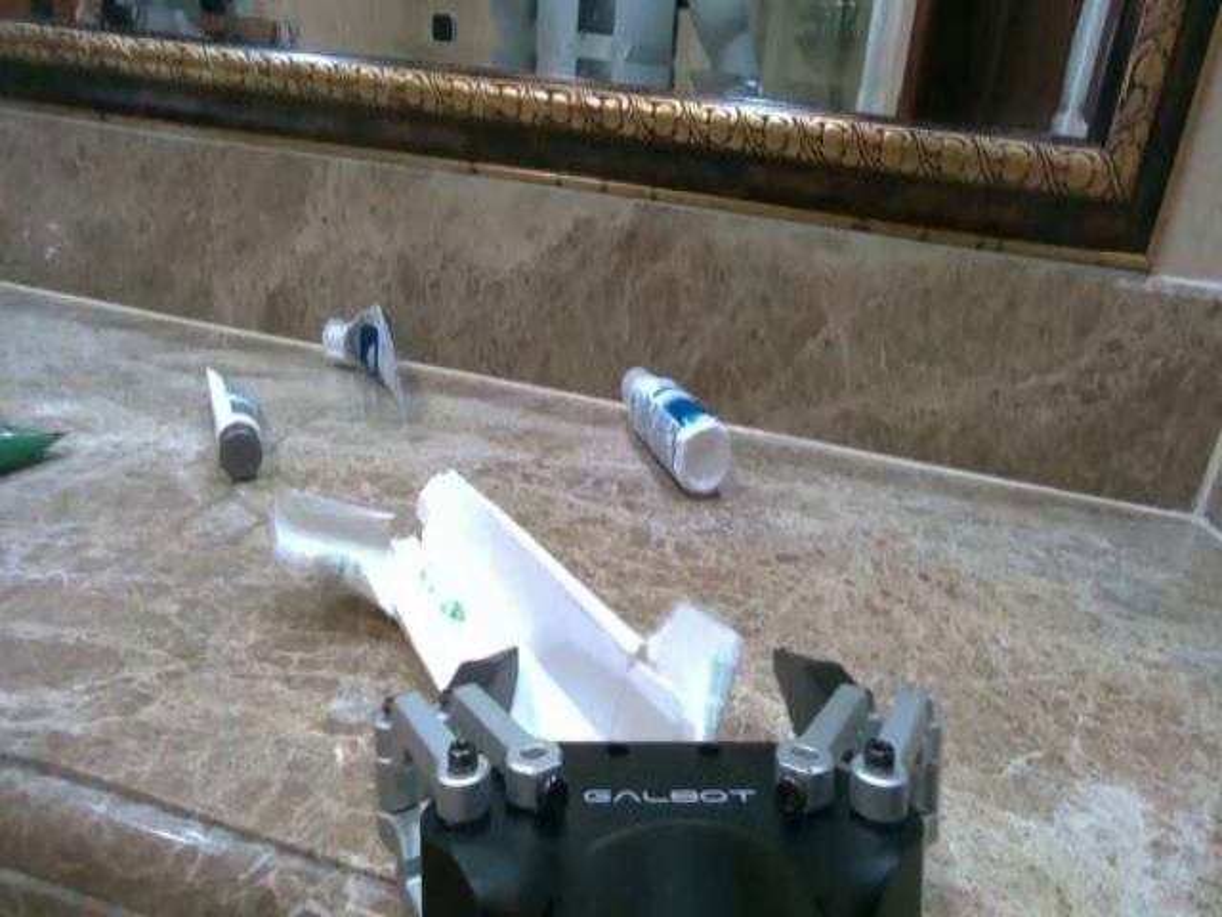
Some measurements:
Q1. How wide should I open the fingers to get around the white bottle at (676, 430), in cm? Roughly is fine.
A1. 4 centimeters

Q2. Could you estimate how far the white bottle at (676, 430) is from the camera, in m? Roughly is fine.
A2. 0.38 meters

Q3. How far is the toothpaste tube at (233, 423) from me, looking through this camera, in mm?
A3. 345 millimeters

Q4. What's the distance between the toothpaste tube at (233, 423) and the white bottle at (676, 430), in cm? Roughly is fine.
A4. 25 centimeters

